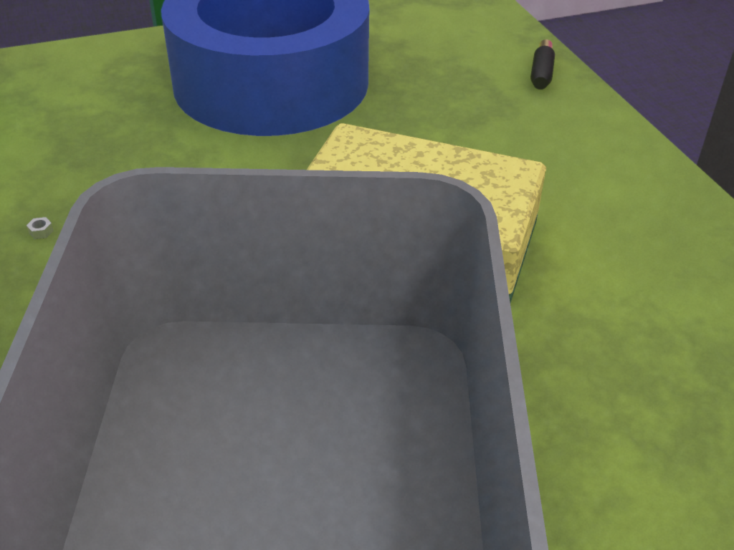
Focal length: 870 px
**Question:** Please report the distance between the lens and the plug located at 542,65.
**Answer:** around 0.507 m

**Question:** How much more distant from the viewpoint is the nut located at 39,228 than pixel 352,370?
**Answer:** around 0.067 m

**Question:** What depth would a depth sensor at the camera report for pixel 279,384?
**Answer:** around 0.336 m

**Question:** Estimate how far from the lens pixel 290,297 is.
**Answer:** around 0.351 m

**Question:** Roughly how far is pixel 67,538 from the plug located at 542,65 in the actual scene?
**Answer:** around 0.365 m

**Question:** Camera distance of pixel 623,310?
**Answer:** around 0.374 m

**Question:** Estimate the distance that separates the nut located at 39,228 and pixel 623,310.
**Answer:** around 0.270 m

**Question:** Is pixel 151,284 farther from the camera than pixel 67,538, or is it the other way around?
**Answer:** pixel 151,284

